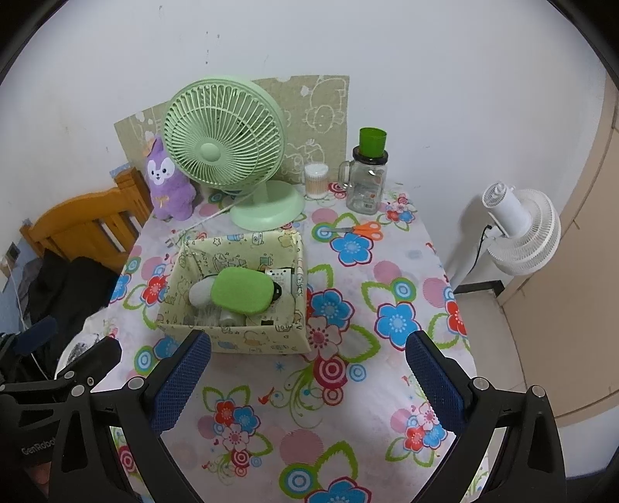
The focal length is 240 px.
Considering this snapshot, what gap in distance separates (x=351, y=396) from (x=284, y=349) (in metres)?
0.11

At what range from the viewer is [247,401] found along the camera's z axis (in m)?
0.29

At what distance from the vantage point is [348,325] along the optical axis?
35.4cm

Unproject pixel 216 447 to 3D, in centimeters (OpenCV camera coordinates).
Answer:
(-12.6, 25.4, 24.0)

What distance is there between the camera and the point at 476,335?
1.00 m

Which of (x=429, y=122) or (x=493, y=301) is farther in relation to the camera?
(x=493, y=301)

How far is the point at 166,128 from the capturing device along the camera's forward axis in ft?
0.93

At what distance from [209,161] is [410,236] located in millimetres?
405

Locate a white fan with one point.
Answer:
(518,229)

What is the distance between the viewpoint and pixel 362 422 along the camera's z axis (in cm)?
26.2

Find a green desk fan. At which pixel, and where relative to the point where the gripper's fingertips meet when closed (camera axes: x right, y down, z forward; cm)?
(223, 139), offset (-11.9, -21.2, 15.8)

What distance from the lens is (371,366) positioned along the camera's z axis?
12.27 inches

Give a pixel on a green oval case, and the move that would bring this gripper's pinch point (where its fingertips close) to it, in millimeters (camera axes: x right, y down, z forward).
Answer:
(239, 291), offset (-98, 1, 199)

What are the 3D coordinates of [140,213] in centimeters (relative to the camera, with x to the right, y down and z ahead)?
(-49.4, -15.2, 56.8)

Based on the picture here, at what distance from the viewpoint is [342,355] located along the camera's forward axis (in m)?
0.33

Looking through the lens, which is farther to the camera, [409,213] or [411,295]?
[409,213]

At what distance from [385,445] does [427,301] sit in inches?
9.54

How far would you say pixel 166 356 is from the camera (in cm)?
32.4

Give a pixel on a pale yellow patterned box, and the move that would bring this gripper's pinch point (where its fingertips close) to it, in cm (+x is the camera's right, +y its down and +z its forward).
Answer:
(231, 336), offset (-9.1, 4.9, 13.4)

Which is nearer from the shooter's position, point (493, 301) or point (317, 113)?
point (317, 113)

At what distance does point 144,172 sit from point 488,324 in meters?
1.66
